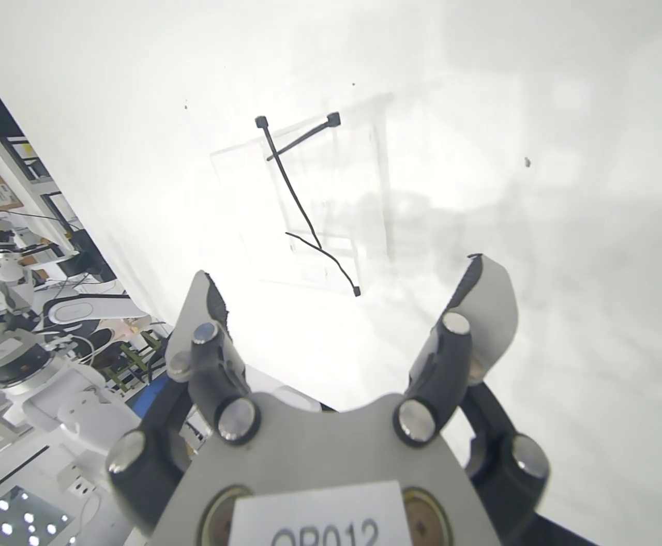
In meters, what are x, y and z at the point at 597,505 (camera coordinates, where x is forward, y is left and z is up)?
(0.161, -0.186, -0.174)

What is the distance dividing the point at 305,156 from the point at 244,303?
217 millimetres

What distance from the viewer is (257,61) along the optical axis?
0.143 metres

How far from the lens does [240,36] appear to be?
14.1cm

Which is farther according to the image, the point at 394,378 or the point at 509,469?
the point at 394,378

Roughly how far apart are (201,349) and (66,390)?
624mm

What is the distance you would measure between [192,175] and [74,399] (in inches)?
21.01

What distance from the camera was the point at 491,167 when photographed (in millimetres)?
110

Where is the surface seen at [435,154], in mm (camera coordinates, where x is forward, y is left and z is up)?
(119, -52, 54)

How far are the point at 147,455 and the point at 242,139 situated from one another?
19.0 centimetres

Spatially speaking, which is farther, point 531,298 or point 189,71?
point 189,71

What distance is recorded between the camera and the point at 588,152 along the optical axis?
93mm

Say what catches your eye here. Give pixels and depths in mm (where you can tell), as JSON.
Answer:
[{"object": "white table", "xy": [466, 77], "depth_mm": 100}, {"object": "zip ties", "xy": [290, 185]}]

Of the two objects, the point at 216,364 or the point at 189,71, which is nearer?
the point at 216,364

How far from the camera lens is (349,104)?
5.07 inches

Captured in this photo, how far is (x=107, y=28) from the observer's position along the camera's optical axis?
19.4cm

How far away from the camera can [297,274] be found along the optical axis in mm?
222

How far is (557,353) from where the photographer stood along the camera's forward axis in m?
0.133
